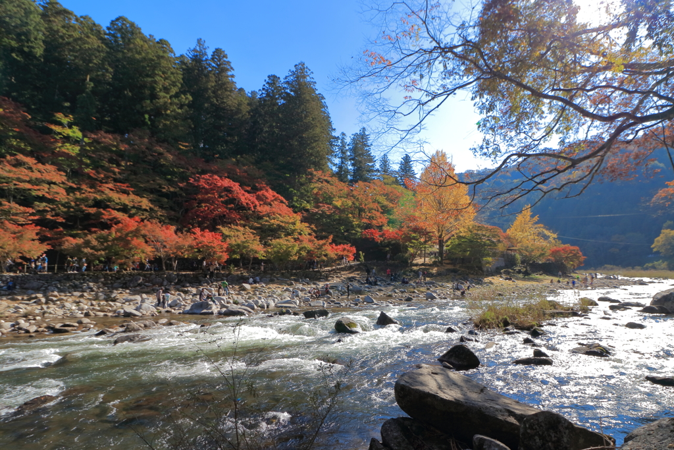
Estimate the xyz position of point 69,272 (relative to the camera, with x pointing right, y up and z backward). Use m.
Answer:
(-12.14, -2.15, -14.62)

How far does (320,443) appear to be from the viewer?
3205 mm

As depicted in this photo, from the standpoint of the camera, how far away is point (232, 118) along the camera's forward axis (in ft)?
93.1

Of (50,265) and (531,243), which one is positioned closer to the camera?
(50,265)

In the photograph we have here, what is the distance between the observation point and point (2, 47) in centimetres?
1962

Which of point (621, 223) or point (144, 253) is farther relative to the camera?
point (621, 223)

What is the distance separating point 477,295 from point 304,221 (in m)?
14.4

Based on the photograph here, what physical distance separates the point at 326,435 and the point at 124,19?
31.8 meters

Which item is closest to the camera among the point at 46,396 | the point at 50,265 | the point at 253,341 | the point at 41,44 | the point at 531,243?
the point at 46,396

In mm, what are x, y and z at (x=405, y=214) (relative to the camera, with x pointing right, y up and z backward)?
(5607, 867, -26516)

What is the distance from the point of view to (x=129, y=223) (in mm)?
14336

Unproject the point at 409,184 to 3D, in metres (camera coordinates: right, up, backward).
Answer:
(1.39, 0.78, -6.15)

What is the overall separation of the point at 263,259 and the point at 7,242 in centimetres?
1145

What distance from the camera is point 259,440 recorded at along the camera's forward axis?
3.18 metres

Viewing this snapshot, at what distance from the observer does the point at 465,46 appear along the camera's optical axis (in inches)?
160

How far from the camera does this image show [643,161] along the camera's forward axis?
15.3 ft

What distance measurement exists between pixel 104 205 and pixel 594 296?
1074 inches

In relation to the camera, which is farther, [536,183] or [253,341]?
[253,341]

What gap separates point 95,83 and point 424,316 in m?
25.9

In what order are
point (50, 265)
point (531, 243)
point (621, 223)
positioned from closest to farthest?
point (50, 265) < point (531, 243) < point (621, 223)

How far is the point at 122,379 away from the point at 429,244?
71.5 feet

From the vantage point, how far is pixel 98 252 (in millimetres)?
13859

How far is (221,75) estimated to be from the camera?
93.2 feet
